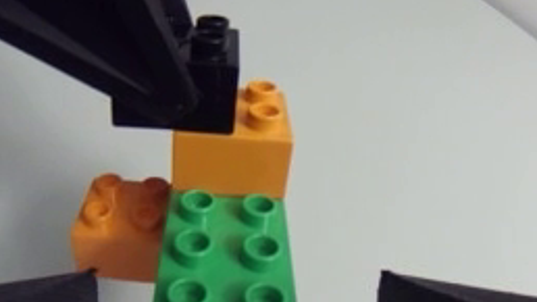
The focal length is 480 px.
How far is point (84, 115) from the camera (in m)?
0.300
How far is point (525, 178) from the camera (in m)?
0.367
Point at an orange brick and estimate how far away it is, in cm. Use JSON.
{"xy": [227, 163], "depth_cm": 12.4}
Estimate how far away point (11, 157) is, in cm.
26.9
